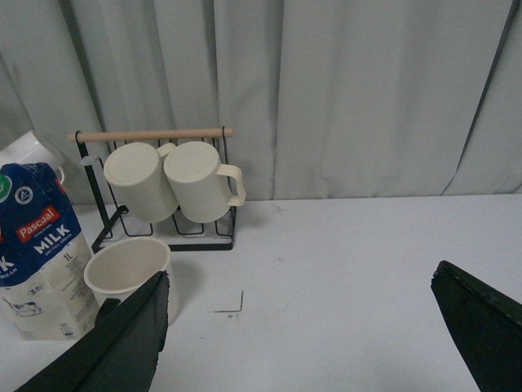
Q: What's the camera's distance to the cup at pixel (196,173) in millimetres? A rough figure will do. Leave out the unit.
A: 418
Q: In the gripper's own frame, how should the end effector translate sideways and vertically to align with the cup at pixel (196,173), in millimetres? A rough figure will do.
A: 92 to the left; 110 down
